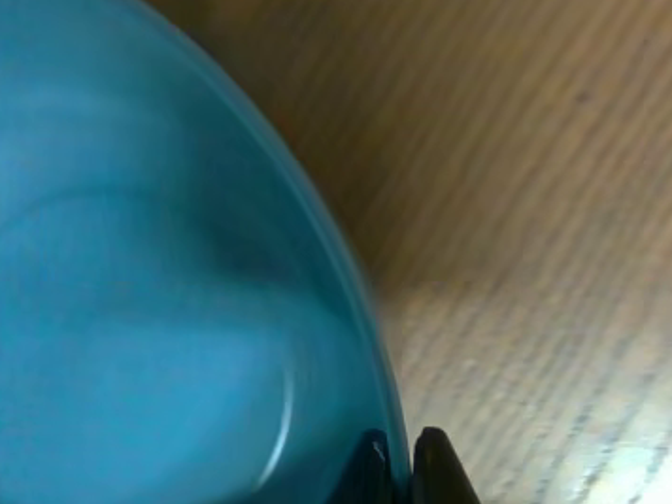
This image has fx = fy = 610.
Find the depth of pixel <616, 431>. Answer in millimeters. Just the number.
133

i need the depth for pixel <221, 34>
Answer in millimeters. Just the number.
143

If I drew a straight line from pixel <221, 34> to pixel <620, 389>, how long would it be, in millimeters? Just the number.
121

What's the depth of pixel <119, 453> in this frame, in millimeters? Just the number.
146

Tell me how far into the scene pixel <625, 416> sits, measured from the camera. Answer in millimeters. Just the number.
132

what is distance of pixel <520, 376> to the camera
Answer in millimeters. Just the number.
136

